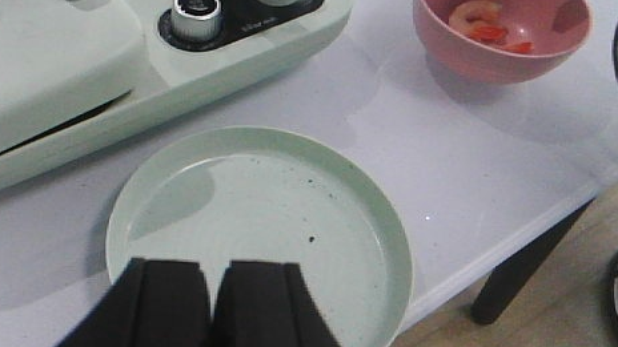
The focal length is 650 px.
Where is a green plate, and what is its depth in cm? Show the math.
Location: (228, 194)
Edges: (129, 180), (411, 281)
Apparent size = sqrt((411 - 129)^2 + (281 - 180)^2) = 300 px
True size: about 18.4 cm
Distance = focal length * true size / apparent size = 650 * 18.4 / 300 = 39.9 cm
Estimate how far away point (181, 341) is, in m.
0.091
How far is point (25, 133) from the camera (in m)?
0.366
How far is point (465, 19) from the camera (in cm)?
55.3
